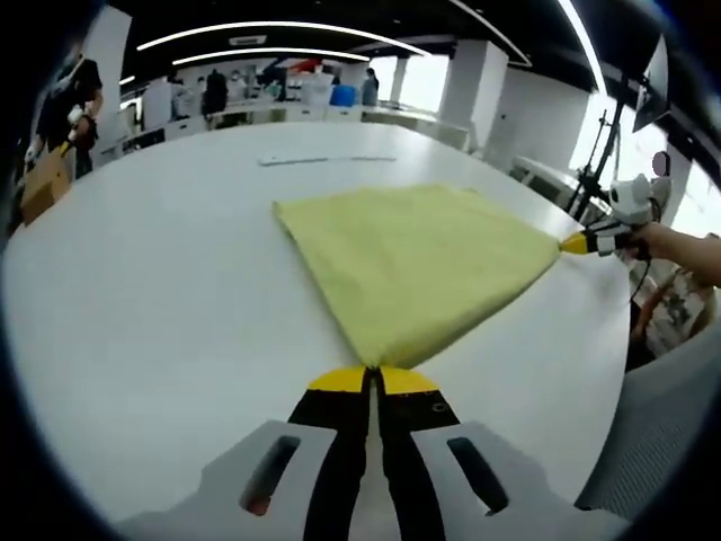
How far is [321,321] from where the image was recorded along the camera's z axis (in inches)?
6.00

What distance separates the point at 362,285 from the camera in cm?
17.3

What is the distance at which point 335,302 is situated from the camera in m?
0.162

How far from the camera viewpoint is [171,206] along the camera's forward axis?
234 mm

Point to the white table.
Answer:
(145,327)

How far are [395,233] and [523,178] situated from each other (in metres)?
2.327

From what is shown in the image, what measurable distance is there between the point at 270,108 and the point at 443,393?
2422 millimetres

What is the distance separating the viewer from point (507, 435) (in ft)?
0.331

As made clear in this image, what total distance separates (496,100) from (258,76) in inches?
202.82

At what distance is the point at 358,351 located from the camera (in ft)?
0.440

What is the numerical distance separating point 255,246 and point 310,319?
0.096 m

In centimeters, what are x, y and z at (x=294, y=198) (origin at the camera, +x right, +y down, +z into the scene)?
(-9.4, -8.6, 27.9)

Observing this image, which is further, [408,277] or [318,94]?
[318,94]

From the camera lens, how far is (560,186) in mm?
1435

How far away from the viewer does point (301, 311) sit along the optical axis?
156mm

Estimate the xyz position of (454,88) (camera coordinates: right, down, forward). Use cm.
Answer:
(148.3, -315.9, 315.4)

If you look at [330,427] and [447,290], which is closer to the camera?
[330,427]

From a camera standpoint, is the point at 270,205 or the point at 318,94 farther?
the point at 318,94

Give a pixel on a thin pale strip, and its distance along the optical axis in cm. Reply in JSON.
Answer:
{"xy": [327, 160], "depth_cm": 42.7}
